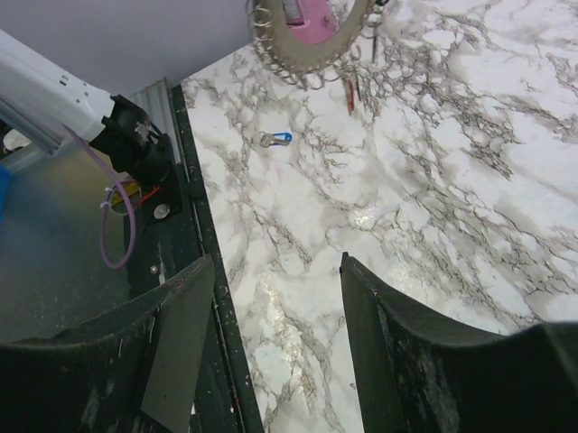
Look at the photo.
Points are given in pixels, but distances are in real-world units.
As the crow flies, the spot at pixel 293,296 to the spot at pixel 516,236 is 263 mm.
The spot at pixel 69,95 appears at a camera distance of 461 mm.
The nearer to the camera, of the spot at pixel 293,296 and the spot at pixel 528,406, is the spot at pixel 528,406.
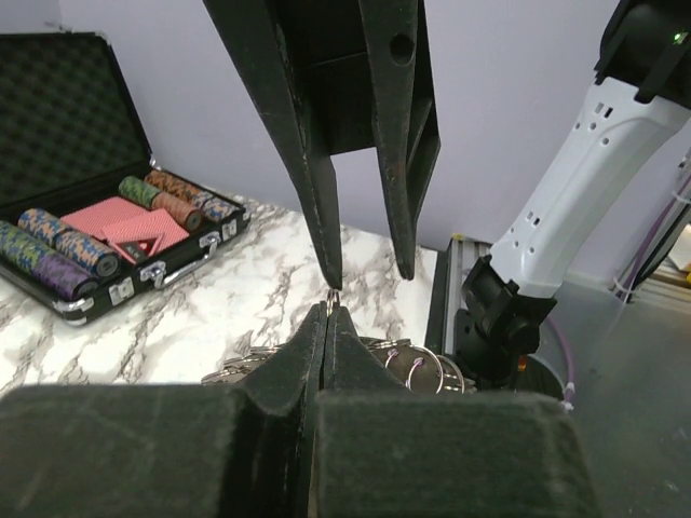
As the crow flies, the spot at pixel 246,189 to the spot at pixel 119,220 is 266 mm.
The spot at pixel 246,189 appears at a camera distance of 810 mm.
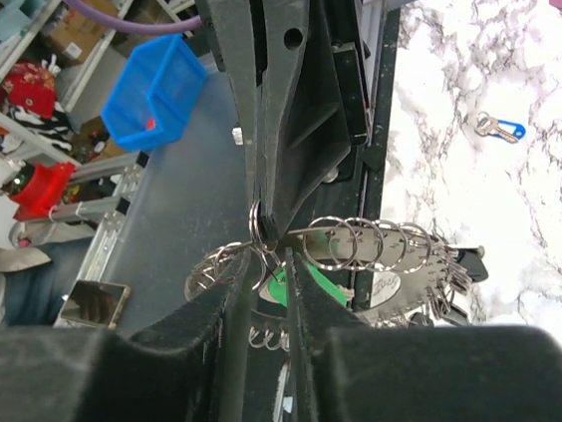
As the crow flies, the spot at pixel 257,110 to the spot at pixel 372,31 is 609 mm.
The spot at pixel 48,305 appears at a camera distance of 949 mm.
